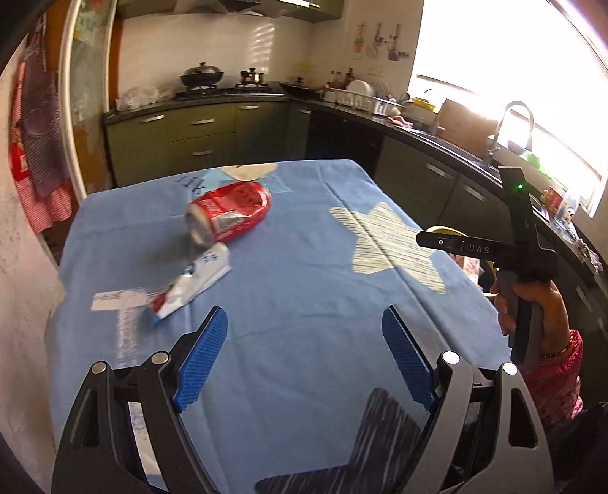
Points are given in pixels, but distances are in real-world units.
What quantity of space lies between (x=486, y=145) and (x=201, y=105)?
1715 millimetres

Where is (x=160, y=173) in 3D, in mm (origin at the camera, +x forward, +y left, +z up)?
(1298, 943, 515)

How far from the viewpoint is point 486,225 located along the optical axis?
2.170 feet

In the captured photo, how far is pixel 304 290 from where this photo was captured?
0.264 m

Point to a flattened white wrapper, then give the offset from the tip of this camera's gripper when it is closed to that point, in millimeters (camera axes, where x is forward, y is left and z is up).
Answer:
(192, 283), offset (91, 112, 1)

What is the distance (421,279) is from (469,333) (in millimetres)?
107

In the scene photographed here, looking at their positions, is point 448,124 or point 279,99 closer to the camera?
point 448,124

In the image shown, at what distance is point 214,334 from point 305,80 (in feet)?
6.703

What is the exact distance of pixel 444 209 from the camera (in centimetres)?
81.2

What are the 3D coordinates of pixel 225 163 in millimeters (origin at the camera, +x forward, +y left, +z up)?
(1532, 541, 622)

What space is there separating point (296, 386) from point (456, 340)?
201mm

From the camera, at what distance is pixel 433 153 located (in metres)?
0.770

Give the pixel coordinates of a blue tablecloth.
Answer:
(304, 281)

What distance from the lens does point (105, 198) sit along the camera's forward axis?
1.069ft

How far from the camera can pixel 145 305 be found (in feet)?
0.698

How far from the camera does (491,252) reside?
0.544ft

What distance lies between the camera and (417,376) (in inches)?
2.86

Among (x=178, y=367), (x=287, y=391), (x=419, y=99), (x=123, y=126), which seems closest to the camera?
(x=178, y=367)

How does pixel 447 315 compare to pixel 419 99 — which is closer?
pixel 447 315
